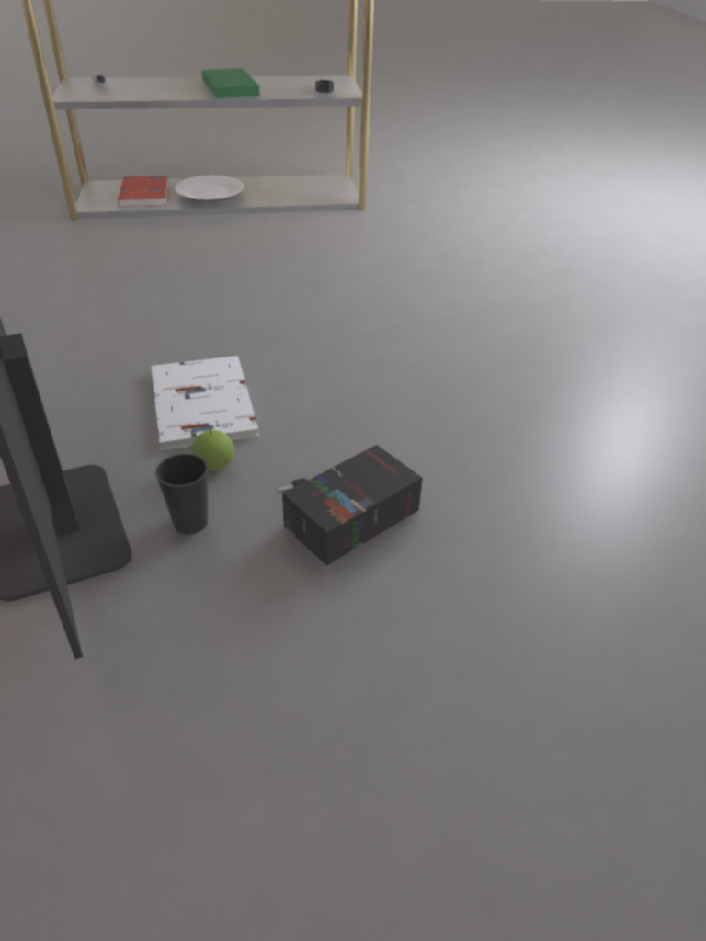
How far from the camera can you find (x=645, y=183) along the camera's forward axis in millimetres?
2113

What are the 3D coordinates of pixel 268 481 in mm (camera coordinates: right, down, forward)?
(-124, 16, 1081)

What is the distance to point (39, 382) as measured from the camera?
1260 millimetres

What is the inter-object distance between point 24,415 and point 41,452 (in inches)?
2.23

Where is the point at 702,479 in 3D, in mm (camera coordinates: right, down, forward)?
(529, 13, 1110)

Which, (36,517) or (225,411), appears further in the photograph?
(225,411)

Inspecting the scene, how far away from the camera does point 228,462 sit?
42.58 inches

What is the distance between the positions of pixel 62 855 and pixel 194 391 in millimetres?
735

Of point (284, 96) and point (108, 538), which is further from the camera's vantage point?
point (284, 96)

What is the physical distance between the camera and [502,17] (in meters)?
4.170

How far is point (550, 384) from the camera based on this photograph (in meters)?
1.297

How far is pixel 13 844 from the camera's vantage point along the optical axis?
0.682m

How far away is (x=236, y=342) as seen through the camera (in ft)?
4.527

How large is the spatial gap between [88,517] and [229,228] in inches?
40.43

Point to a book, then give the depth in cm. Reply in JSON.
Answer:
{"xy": [201, 401], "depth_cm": 120.4}

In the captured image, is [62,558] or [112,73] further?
[112,73]

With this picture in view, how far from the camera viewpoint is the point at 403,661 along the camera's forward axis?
33.36 inches

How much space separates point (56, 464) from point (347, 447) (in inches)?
17.03
